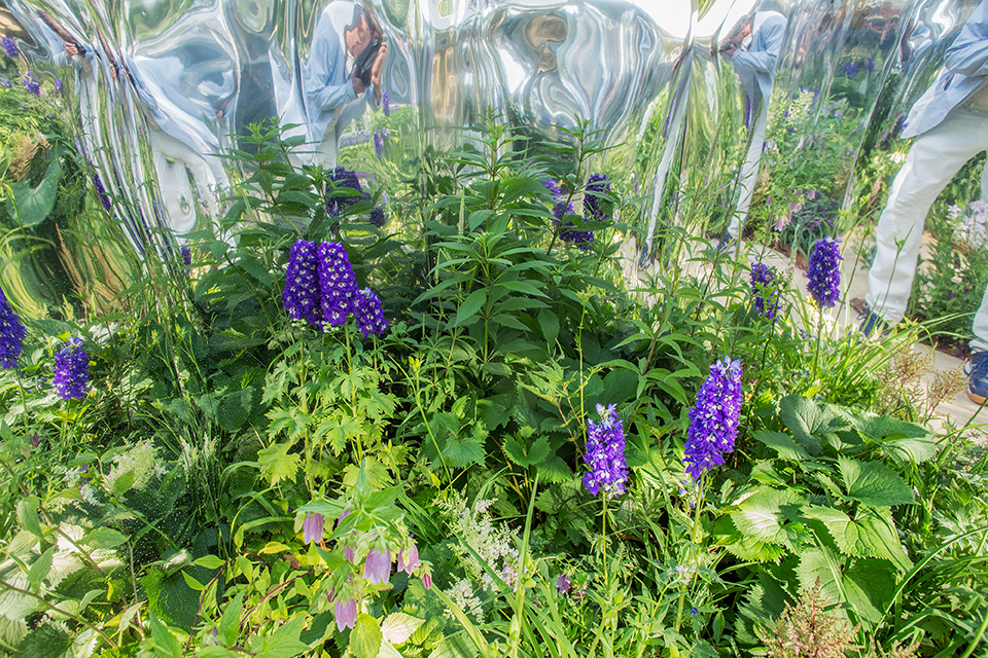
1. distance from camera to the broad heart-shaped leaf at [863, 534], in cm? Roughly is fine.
About 91 cm
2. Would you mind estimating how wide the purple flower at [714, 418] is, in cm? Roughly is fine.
About 7 cm
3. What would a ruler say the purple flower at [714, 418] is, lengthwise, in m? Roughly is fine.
About 0.17 m
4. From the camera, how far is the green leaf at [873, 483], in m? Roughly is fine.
About 0.97 m
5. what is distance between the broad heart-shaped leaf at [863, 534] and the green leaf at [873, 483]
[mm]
About 102 mm
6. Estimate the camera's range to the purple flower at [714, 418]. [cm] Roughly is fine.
About 80 cm
